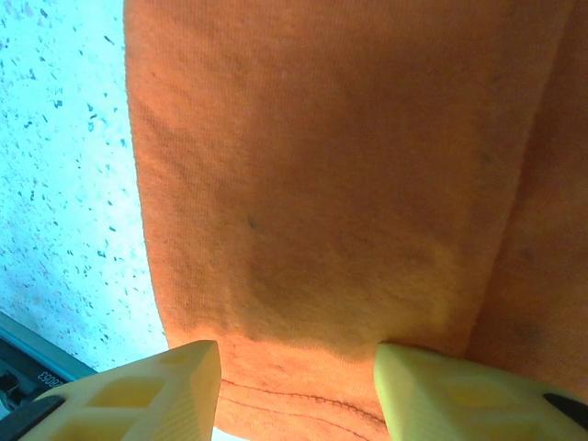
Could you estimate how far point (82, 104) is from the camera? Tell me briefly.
109 mm, roughly.
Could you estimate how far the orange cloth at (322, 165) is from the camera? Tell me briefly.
78 mm, roughly.
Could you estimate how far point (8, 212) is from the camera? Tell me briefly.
167 mm, roughly.
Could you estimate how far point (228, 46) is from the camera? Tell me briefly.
75 mm, roughly.
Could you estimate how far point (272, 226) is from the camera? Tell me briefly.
89 mm, roughly.
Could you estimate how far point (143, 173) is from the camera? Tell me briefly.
102 mm, roughly.
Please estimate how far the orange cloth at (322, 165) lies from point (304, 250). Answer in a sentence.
They're about 22 mm apart.
